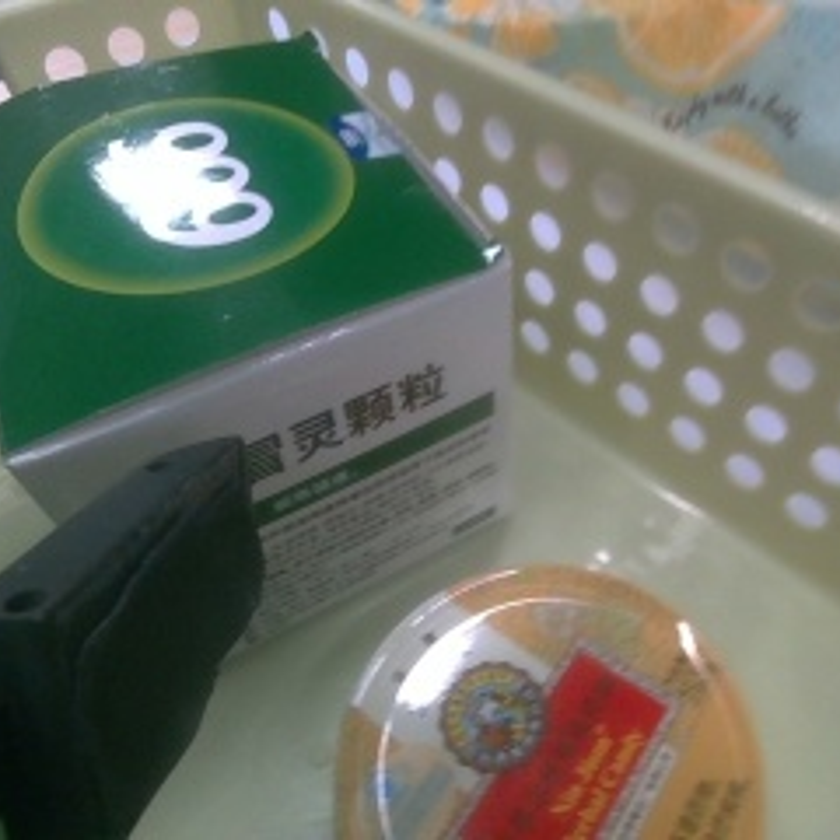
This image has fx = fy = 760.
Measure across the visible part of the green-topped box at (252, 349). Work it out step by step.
Physical size ≈ 11.2 cm
Endpoints: (194, 58), (305, 610)
Apparent size = sqrt((305 - 194)^2 + (610 - 58)^2) = 563 px
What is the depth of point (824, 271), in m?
0.125
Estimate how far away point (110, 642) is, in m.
0.063
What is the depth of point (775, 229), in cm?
12.7
